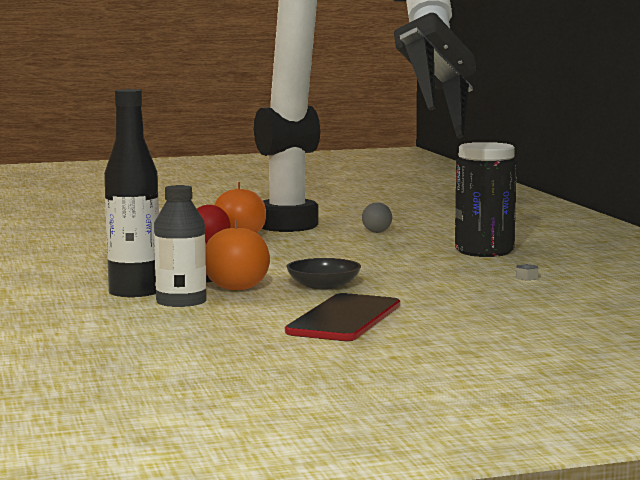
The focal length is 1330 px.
Under 0.7 m from the camera, the bottle at 130,203?
Nope

Looking at this photo, what's the depth of the bowl at 329,267 in meters? Number only.
1.6

How far off is the surface at 69,220 from the bowl at 329,267 in meters? Number only.
0.5

